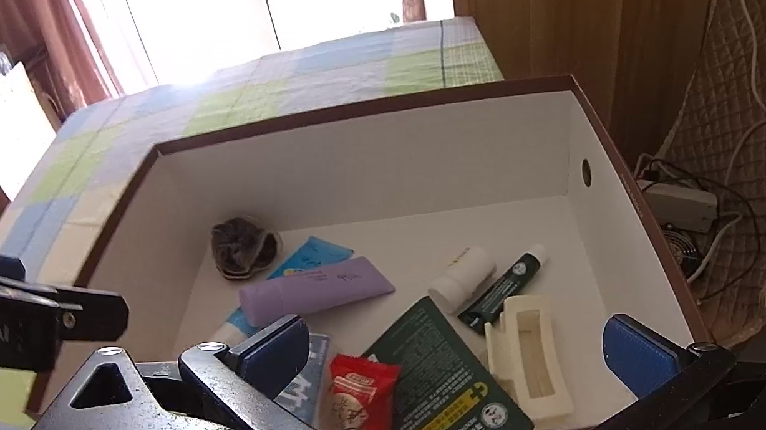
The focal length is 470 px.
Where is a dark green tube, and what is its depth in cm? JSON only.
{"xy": [506, 286], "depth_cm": 32.3}
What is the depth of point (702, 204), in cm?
72.5
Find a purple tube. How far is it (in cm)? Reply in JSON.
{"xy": [316, 291], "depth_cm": 31.0}
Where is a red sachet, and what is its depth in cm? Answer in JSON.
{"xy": [360, 396], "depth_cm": 24.0}
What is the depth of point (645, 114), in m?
0.92
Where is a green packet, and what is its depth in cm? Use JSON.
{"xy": [447, 380], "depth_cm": 25.4}
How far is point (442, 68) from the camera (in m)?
0.60
